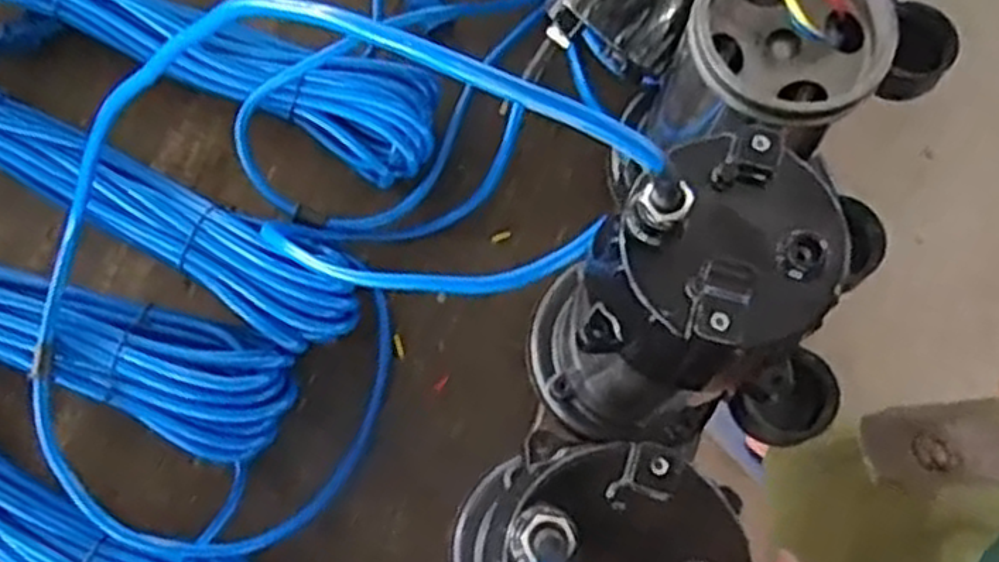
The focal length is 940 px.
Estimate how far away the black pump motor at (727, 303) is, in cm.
43.7
